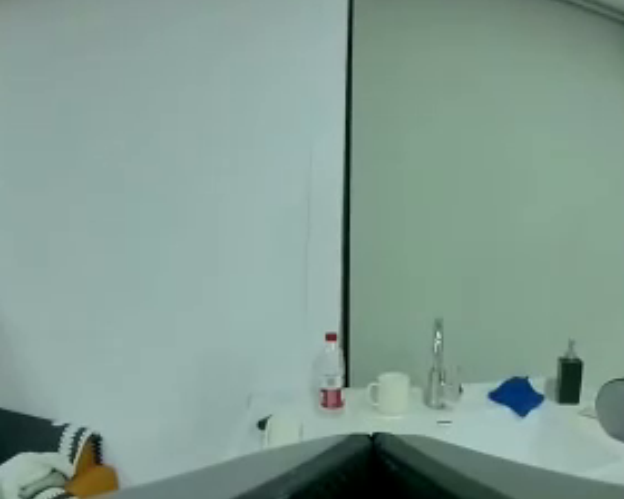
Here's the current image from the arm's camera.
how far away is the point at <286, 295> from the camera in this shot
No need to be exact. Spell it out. one hundred one centimetres
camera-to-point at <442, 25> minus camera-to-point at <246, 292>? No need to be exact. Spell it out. twenty-six centimetres
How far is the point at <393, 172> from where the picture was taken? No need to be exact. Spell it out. one hundred twenty-two centimetres
